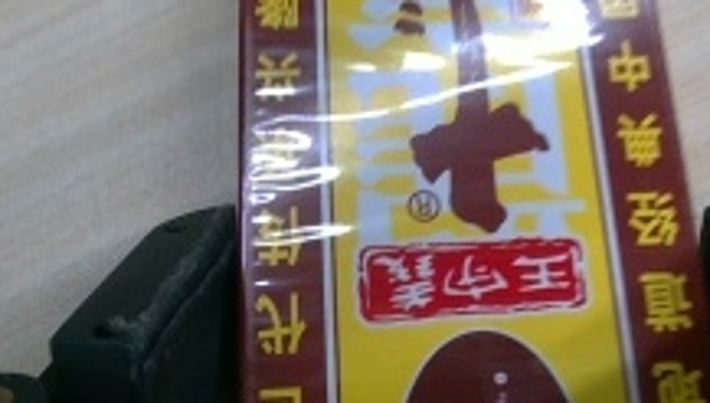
Prompt: If you measured straight from the spot at x=276, y=191 to the red-and-yellow box located at x=472, y=244 with a ruler, what would you get, in inches?
Response: roughly 0.9 inches

Prompt: Say the depth of the red-and-yellow box located at x=472, y=244. Give it in inches.
Response: Roughly 3.2 inches from the viewpoint.

Prompt: Between the spot at x=44, y=63 and the spot at x=472, y=342, which is nearer the lens?
Response: The spot at x=472, y=342 is nearer.

Prompt: How far does the camera sit from the spot at x=443, y=348, in inches?
Response: 3.0 inches or so.

Prompt: Length of the straight line joining the spot at x=440, y=135 and the spot at x=443, y=348, in inches?
Response: 1.0 inches

